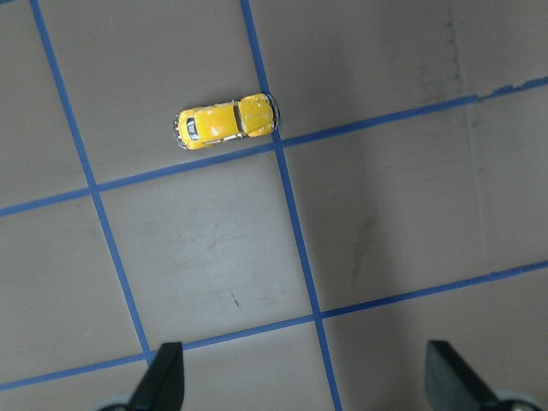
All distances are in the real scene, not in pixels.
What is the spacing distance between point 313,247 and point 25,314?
0.403 m

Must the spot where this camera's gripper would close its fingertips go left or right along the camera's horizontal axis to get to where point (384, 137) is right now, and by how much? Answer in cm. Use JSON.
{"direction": "right", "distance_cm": 12.3}

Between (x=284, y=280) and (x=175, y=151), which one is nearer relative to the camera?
(x=175, y=151)

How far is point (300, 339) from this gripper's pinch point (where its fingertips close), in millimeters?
413

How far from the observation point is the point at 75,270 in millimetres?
527

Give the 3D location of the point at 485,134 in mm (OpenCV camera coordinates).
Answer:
(264, -89, 502)

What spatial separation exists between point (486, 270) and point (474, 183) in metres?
0.122

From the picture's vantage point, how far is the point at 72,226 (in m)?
0.515

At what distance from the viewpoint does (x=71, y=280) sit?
0.530m

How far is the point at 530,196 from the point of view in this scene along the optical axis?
0.518 metres

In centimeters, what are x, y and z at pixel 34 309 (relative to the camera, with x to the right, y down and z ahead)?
(-33.0, 14.2, 53.7)

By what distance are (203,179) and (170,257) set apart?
0.114 metres

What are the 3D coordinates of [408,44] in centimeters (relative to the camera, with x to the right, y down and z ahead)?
(15.9, -19.5, 47.9)

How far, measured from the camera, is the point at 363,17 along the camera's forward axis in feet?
1.550

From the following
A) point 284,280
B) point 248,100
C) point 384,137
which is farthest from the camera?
point 284,280

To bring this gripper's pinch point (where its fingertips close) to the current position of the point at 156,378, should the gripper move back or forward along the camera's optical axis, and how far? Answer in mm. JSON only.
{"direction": "back", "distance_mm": 42}

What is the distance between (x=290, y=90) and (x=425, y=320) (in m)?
0.362

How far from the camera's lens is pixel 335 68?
0.484m

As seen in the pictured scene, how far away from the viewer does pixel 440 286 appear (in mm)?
540

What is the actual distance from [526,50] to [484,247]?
25.2cm

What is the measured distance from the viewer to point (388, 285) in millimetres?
539

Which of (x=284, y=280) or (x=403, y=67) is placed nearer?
(x=403, y=67)

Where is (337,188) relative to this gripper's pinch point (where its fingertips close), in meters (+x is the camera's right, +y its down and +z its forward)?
(0.066, -0.079, 0.351)

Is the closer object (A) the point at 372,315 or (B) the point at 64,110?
(B) the point at 64,110

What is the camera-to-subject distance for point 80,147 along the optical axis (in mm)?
496

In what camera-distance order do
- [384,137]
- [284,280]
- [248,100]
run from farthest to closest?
[284,280]
[384,137]
[248,100]

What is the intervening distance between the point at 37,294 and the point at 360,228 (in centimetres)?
44.3
